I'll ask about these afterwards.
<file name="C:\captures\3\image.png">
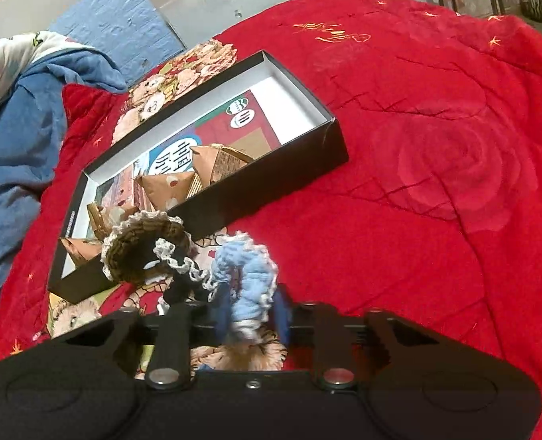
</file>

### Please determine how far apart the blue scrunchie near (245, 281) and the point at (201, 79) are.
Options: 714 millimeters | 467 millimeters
467 millimeters

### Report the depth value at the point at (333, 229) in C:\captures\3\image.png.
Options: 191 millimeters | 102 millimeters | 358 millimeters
191 millimeters

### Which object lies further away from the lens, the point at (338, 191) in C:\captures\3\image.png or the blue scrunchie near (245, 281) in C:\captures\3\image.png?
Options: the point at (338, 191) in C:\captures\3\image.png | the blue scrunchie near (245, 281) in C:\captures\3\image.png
the point at (338, 191) in C:\captures\3\image.png

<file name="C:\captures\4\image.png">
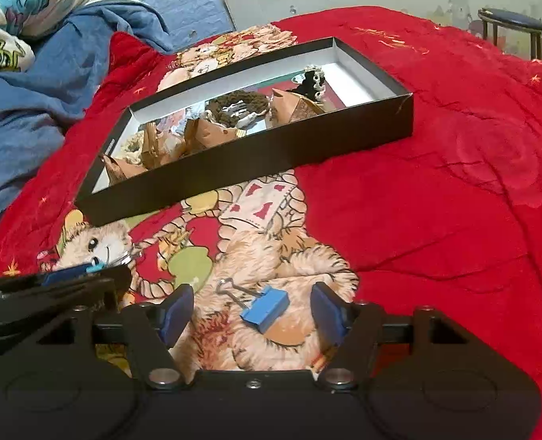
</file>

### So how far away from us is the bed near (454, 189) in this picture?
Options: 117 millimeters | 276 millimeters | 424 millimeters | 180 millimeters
180 millimeters

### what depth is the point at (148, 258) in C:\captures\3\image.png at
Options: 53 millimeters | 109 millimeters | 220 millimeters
220 millimeters

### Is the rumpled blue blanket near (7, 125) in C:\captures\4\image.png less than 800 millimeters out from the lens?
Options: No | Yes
Yes

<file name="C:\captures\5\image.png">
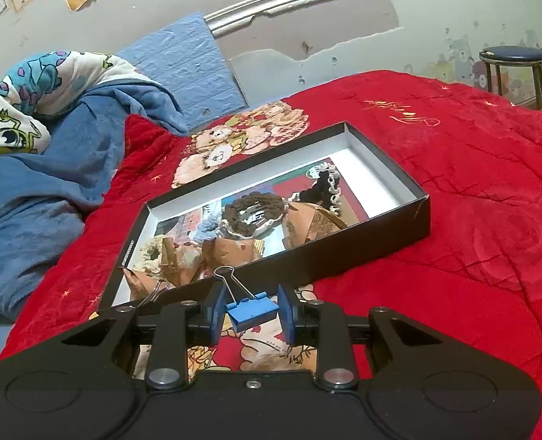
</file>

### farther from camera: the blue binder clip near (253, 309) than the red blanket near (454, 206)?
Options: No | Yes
No

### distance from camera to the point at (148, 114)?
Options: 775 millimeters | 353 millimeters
775 millimeters

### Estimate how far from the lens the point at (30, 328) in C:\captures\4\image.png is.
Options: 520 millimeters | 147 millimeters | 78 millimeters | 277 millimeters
78 millimeters

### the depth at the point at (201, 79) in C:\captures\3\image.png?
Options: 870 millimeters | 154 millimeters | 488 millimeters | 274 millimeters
488 millimeters

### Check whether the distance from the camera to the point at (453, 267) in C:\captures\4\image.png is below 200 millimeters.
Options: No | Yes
Yes

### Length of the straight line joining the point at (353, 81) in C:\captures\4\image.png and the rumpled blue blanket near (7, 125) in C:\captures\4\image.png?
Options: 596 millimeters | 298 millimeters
596 millimeters

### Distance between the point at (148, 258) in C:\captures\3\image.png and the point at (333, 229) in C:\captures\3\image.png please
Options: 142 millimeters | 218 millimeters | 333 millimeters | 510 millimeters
142 millimeters

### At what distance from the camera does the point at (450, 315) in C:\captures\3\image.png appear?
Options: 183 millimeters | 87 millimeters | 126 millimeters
126 millimeters

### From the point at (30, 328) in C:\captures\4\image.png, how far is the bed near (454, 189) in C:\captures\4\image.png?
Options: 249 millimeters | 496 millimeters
249 millimeters

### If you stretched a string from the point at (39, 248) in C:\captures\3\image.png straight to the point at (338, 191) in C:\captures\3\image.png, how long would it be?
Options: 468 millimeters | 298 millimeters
468 millimeters

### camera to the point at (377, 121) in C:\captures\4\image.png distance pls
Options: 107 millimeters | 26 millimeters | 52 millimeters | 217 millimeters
217 millimeters

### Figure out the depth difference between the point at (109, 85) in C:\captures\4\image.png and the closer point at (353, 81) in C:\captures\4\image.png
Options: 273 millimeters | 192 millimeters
273 millimeters

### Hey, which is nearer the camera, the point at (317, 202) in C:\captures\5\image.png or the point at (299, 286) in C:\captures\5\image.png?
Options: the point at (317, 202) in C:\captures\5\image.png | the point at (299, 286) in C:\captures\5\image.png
the point at (299, 286) in C:\captures\5\image.png

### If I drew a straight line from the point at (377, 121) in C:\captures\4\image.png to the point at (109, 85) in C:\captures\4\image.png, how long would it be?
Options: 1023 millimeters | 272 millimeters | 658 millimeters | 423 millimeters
658 millimeters

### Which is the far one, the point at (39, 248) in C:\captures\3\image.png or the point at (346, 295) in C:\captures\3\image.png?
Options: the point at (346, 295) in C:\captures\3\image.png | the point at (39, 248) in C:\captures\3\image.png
the point at (39, 248) in C:\captures\3\image.png

